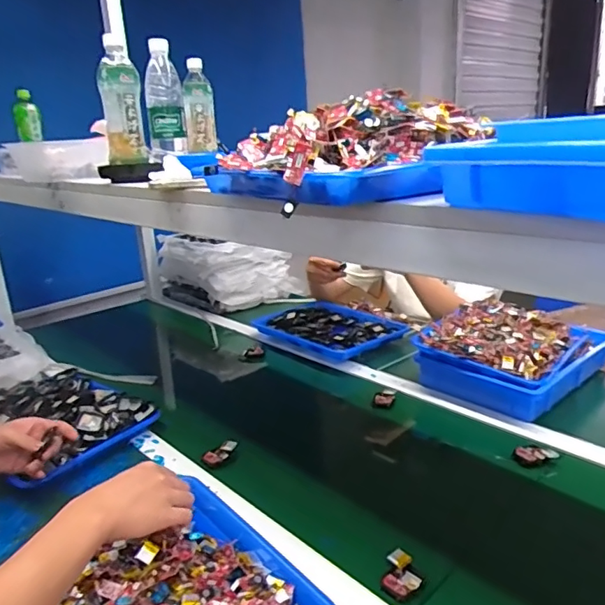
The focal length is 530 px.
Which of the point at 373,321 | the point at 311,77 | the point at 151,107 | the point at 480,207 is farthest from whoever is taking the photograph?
the point at 311,77

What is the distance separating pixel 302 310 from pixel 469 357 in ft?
1.68

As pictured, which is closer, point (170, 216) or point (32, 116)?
point (170, 216)

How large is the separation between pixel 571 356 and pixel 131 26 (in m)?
1.33

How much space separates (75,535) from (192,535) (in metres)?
0.17

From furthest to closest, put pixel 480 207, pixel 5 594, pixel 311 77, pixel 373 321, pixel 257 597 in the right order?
pixel 311 77 > pixel 373 321 > pixel 257 597 > pixel 5 594 > pixel 480 207

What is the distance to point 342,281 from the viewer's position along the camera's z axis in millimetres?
1439

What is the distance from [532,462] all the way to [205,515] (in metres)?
0.46

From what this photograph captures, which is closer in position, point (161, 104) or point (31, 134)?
point (161, 104)

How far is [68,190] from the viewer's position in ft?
3.11

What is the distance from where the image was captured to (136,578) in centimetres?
54.8

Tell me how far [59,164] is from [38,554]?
658mm

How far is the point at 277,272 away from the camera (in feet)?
4.95

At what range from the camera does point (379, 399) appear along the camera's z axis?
3.083ft

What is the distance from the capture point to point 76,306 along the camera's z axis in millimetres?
1998

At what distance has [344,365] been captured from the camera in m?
1.09

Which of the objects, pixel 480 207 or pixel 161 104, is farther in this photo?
pixel 161 104

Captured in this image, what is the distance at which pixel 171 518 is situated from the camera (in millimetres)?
583

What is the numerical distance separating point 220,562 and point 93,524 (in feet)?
0.47

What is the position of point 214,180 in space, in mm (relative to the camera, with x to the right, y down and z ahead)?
(-87, -121, 526)

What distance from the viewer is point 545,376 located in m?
0.87

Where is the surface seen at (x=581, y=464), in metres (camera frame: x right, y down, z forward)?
(0.389, 0.227, 0.741)

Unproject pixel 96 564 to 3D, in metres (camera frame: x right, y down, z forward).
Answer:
(-0.218, 0.278, 0.562)
